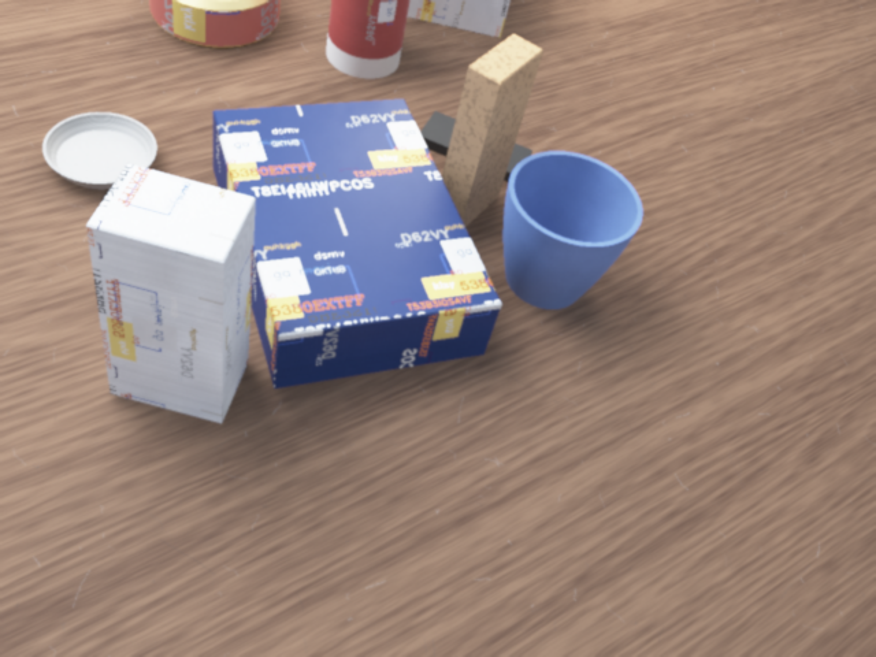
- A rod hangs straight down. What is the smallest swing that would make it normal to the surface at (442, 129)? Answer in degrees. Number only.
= 0
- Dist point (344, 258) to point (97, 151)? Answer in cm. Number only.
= 17.6
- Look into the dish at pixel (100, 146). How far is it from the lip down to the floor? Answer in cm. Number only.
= 0.8
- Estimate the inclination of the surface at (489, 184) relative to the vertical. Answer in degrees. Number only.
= 0
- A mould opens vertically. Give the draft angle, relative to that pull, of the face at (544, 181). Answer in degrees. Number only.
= 9
